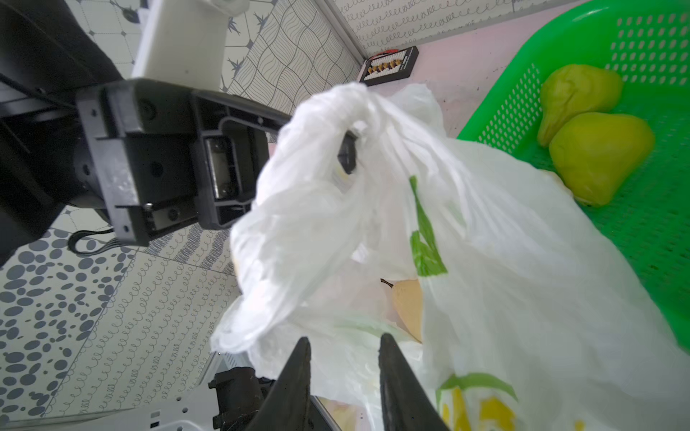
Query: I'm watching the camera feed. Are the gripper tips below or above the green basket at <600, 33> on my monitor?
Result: In the image, the gripper tips are below the green basket at <600, 33>.
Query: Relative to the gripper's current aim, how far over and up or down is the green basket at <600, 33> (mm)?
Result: Move the gripper 285 mm to the right and 133 mm up.
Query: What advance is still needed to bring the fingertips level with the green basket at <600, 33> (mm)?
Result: That'd be 261 mm.
